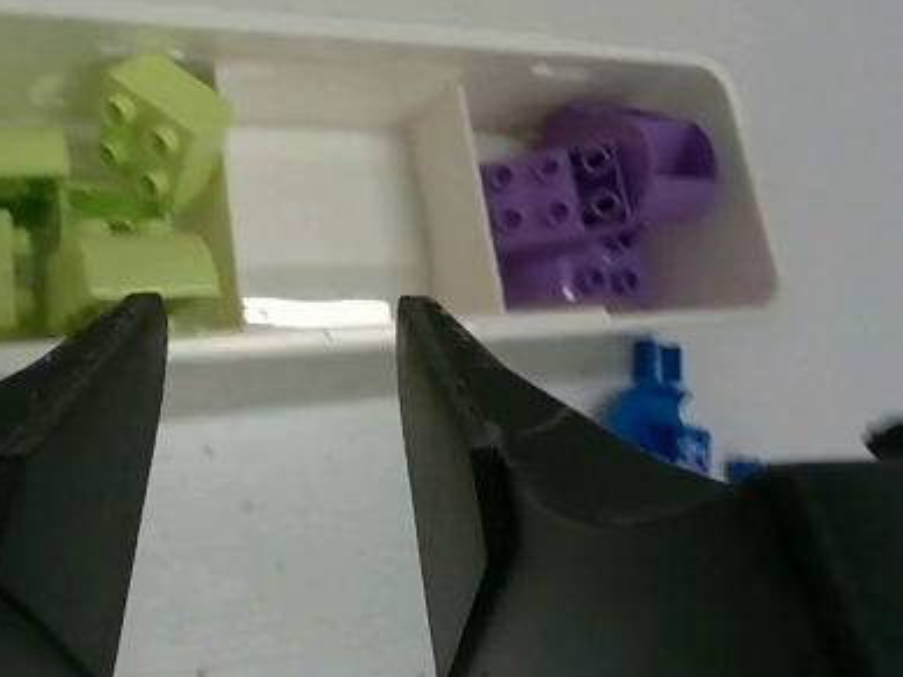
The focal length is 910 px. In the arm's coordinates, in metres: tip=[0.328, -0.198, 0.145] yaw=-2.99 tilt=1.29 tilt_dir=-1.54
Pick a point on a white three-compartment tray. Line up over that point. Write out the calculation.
White three-compartment tray: pixel (347, 203)
Where the gripper would land: (128, 432)
Offset right in the image ≈ 0.069 m
Offset up in the image ≈ 0.081 m
Image right, in the arm's axes = (cos(yaw), sin(yaw)) = (cos(-2.99), sin(-2.99)) = (-0.989, -0.151)
Image up, in the arm's axes = (-sin(yaw), cos(yaw)) = (0.151, -0.989)
Move = offset right * image right + offset up * image up = 0.069 * (-0.989, -0.151) + 0.081 * (0.151, -0.989) = (-0.056, -0.091) m
Target = tip + move = (0.328, -0.198) + (-0.056, -0.091) = (0.272, -0.289) m
Length of the move = sqrt((-0.056)^2 + (-0.091)^2) = 0.107 m
Lined up before moving (within 0.02 m)? 0.107 >= 0.02, so no
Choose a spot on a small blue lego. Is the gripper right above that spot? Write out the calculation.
Small blue lego: pixel (645, 422)
Where the gripper would land: (128, 432)
Offset right in the image ≈ 0.187 m
Offset up in the image ≈ 0.011 m
Image right, in the arm's axes = (cos(yaw), sin(yaw)) = (cos(-2.99), sin(-2.99)) = (-0.989, -0.151)
Image up, in the arm's axes = (-sin(yaw), cos(yaw)) = (0.151, -0.989)
Move = offset right * image right + offset up * image up = 0.187 * (-0.989, -0.151) + 0.011 * (0.151, -0.989) = (-0.183, -0.039) m
Target = tip + move = (0.328, -0.198) + (-0.183, -0.039) = (0.145, -0.237) m
Length of the move = sqrt((-0.183)^2 + (-0.039)^2) = 0.187 m
Lined up (within 0.02 m)? 0.187 >= 0.02, so no
